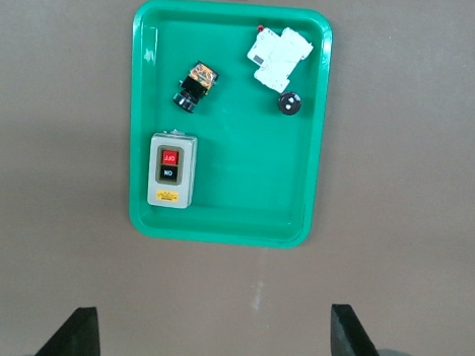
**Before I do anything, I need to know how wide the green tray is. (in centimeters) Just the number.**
26.2

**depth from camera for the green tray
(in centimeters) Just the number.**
54.3

